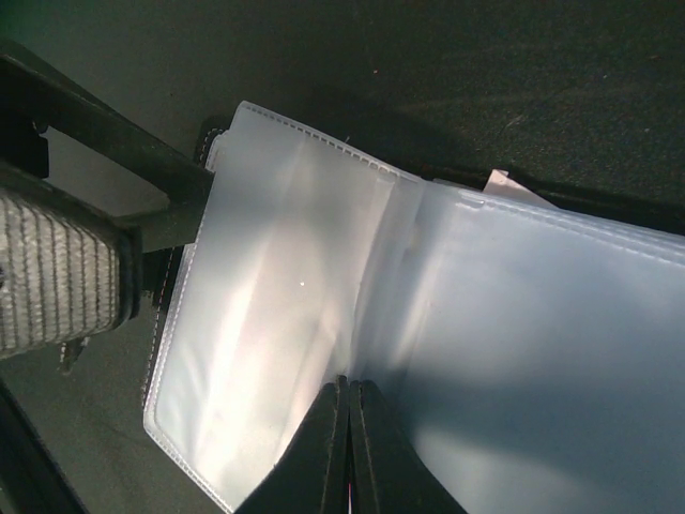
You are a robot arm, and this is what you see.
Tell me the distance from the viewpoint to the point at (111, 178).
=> 6.5 in.
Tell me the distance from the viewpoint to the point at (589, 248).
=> 2.8 in.
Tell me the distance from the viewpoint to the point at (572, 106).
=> 3.1 in.
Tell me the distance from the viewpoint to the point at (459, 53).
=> 3.6 in.
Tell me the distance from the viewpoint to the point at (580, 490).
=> 2.7 in.
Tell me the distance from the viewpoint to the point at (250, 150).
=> 4.4 in.
